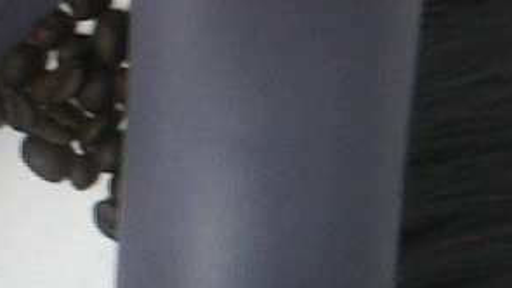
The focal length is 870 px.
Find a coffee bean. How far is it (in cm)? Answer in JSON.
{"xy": [49, 158], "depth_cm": 16.7}
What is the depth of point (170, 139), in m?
0.083
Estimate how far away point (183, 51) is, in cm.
8.2
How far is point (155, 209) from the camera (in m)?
0.084
